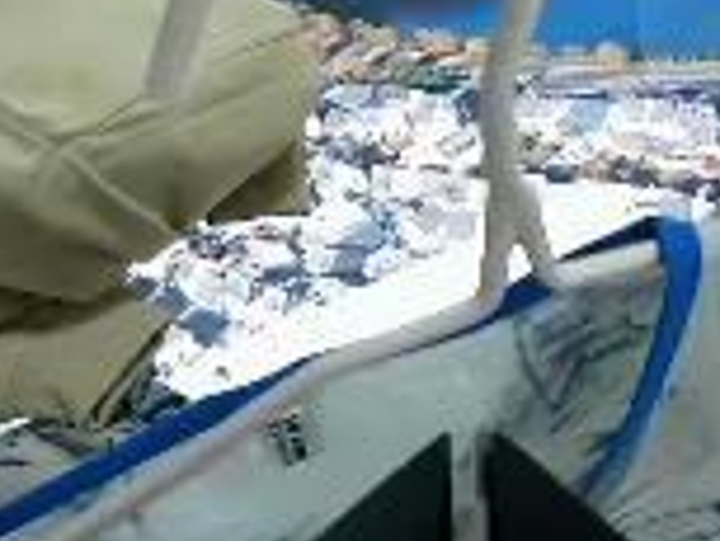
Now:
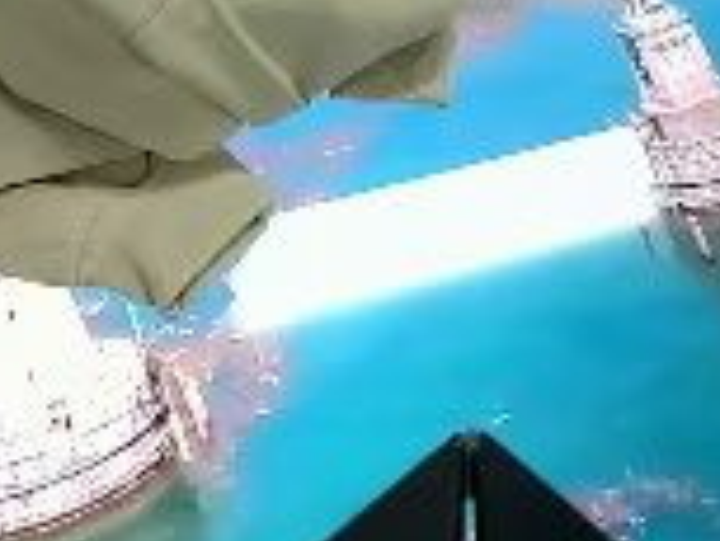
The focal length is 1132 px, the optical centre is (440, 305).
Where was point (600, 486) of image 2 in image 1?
hidden
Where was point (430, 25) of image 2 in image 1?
[279, 149]
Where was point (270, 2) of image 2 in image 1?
[129, 159]
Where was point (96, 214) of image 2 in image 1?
[19, 357]
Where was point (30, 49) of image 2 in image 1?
out of view
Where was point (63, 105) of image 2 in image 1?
out of view
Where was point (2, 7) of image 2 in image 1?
out of view
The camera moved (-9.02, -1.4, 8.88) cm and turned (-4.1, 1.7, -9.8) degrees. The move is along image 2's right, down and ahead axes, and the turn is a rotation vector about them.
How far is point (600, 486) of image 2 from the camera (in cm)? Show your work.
Same point in image 1: hidden, so can't triangulate
Depth by eye ≈ 54.4 cm
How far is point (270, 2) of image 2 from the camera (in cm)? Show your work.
Same point in image 1: (129, 159)
Lens distortion: small
With the camera's turn undone = (129, 159) rotated by (4.1, -1.7, 9.8) degrees = (125, 19)
Parallax in x = 125 - 270 = -145 px
Pixels from centre = 125 - 440 = -315 px
Depth = (focal length · move right - pixels from centre · move ahead) / parallax = (1132 · (-9.02) - (-315) · 8.88) / (-145) = (-10210.64 - (-2797.2)) / (-145) = -7413.44 / (-145) = 51.1 cm
